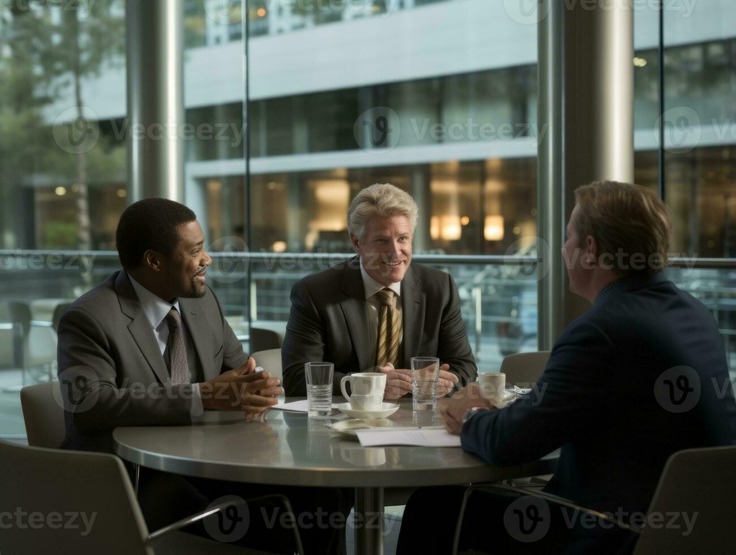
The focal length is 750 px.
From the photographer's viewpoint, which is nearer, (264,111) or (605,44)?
(605,44)

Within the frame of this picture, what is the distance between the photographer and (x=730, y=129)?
538 cm

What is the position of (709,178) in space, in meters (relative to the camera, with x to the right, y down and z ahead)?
(2.74, -0.80, 6.00)

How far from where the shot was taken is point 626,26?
373cm

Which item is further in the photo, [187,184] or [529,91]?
[529,91]

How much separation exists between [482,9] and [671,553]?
604cm

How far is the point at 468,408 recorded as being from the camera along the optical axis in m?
1.80

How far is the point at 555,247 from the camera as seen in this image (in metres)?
3.99

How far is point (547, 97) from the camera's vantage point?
13.7 ft

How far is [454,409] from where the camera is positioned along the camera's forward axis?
5.95ft

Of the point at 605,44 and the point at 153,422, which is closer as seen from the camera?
the point at 153,422

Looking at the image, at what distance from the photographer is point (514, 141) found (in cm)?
739

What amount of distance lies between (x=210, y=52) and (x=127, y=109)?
2201 mm

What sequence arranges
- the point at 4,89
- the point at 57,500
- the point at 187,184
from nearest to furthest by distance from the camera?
1. the point at 57,500
2. the point at 187,184
3. the point at 4,89

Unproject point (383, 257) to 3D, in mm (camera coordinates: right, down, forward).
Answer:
(56, -71, 2635)

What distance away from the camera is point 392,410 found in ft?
6.34

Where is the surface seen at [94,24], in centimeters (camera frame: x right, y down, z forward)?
(-239, -221, 654)

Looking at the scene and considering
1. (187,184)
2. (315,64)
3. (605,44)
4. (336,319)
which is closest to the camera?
(336,319)

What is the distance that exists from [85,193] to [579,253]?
20.0 feet

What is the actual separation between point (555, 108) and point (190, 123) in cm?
446

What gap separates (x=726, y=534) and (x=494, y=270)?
12.0ft

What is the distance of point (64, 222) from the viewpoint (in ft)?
22.7

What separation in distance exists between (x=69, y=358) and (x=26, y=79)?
5270 millimetres
